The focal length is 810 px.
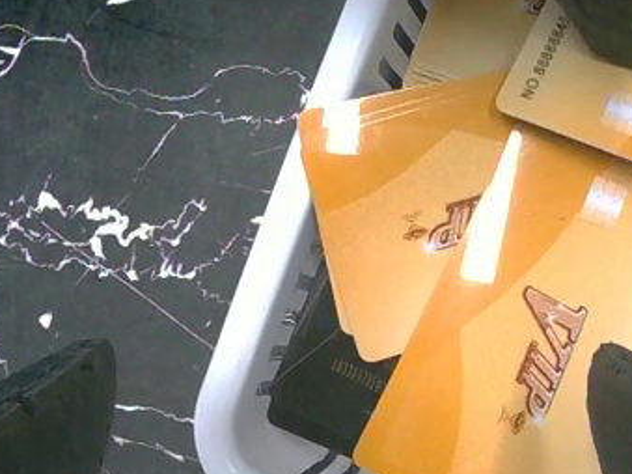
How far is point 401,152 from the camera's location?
18.7 centimetres

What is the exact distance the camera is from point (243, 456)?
19.0cm

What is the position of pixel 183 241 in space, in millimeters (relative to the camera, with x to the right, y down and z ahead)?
(-39, 2, 243)

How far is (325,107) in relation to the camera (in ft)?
0.616

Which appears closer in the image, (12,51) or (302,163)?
(302,163)

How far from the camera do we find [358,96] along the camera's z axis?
0.194 m

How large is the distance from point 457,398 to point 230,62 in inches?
4.82

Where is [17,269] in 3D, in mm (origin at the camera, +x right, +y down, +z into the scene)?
(-93, 10, 258)

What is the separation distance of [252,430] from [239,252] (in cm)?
5.8

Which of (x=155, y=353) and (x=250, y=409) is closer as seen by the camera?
(x=250, y=409)

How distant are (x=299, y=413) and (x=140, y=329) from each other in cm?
6.3

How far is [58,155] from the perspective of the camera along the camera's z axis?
25.8cm

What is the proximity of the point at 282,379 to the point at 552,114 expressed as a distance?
93mm

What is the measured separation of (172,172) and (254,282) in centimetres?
6.9

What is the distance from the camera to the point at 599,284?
0.183 m

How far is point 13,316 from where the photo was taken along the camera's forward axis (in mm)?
257

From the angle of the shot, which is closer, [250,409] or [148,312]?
[250,409]

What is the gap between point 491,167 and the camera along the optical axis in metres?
0.187

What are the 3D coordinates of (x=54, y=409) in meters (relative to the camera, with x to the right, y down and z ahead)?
(-0.039, 0.026, 0.122)

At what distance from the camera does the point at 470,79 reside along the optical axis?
187 millimetres

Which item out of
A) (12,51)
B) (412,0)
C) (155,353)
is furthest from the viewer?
(12,51)

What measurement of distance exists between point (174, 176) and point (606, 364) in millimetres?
148

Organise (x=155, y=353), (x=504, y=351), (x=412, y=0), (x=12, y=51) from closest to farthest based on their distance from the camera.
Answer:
(x=504, y=351) → (x=412, y=0) → (x=155, y=353) → (x=12, y=51)
